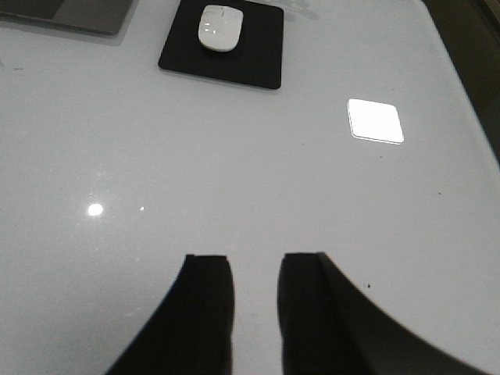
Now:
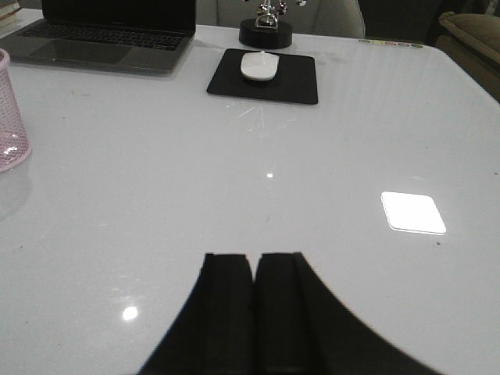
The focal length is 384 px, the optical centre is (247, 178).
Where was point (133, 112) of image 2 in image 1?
[73, 100]
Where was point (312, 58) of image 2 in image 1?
[281, 11]
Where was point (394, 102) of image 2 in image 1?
[360, 85]
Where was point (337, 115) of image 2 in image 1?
[299, 105]
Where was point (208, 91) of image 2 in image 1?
[160, 64]
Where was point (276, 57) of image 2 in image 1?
[240, 14]
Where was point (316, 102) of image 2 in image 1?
[280, 85]
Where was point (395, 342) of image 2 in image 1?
out of view
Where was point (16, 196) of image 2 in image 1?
out of view
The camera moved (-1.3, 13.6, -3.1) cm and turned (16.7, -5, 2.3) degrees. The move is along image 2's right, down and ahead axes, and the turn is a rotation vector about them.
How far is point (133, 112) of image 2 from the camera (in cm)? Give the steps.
Same point in image 1: (73, 100)
Lens distortion: small
Corrected for the turn = (73, 100) rotated by (-16.7, 5, -2.3) degrees = (113, 220)
Disparity in y = 220 - 112 = 108 px
Pixels from centre = 220 - 178 = 42 px
Depth = (focal length * move down - pixels from centre * move ahead) / disparity = (384 * 13.6 - 42 * (-3.1)) / 108 = (5222.4 - (-130.2)) / 108 = 5352.6 / 108 = 49.6 cm
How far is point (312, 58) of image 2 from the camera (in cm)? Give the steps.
Same point in image 1: (281, 11)
Lens distortion: small
Corrected for the turn = (281, 11) rotated by (-16.7, 5, -2.3) degrees = (307, 129)
Disparity in y = 129 - 58 = 71 px
Pixels from centre = 129 - 178 = -49 px
Depth = (focal length * move down - pixels from centre * move ahead) / disparity = (384 * 13.6 - (-49) * (-3.1)) / 71 = (5222.4 - 151.9) / 71 = 5070.5 / 71 = 71.4 cm
